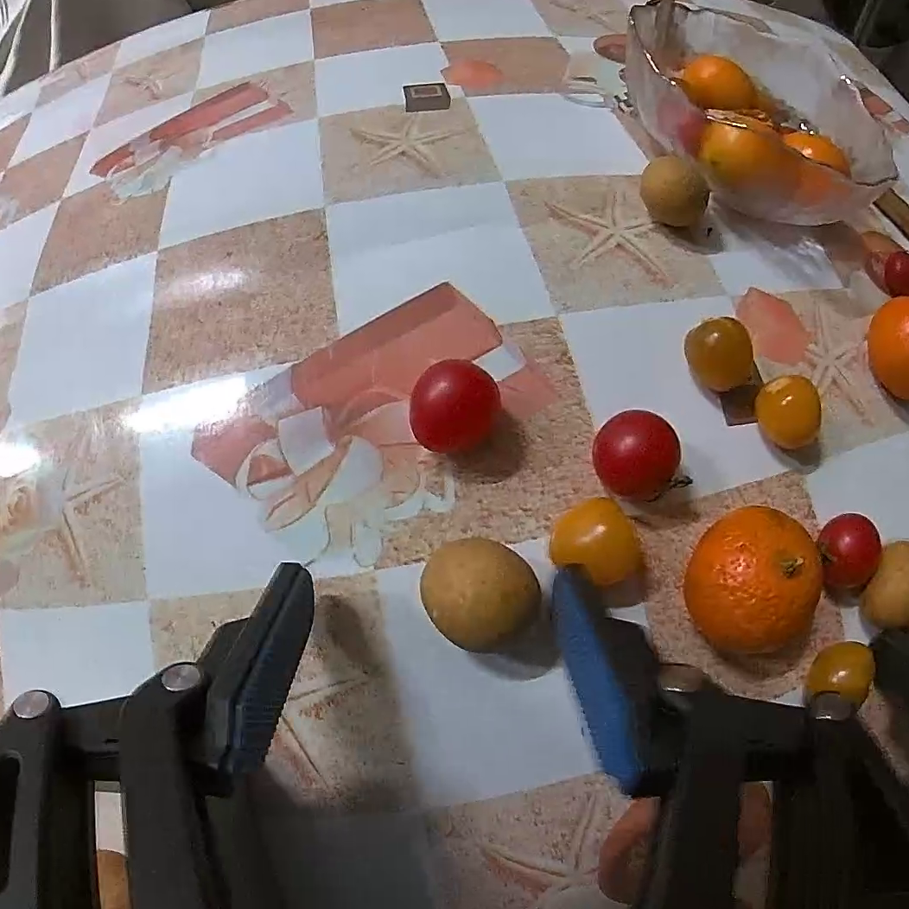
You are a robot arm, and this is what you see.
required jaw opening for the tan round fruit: 27 millimetres.
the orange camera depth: 100 millimetres.
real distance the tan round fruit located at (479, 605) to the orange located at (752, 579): 62 millimetres.
